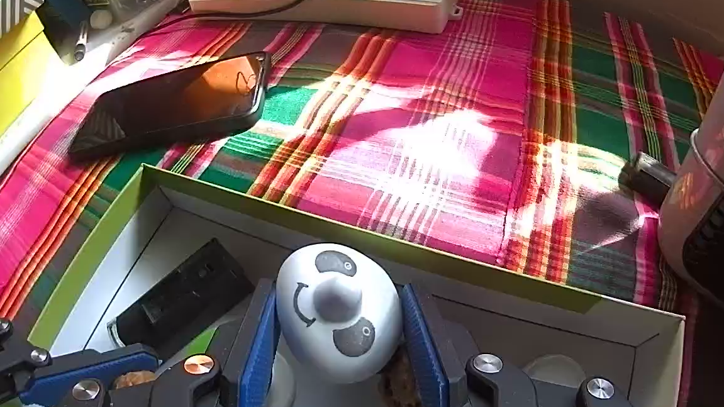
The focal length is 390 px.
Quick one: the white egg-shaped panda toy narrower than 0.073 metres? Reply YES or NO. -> YES
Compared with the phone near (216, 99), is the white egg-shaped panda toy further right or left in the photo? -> right
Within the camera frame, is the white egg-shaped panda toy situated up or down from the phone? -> down
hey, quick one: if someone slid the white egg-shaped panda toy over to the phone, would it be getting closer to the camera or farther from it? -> farther
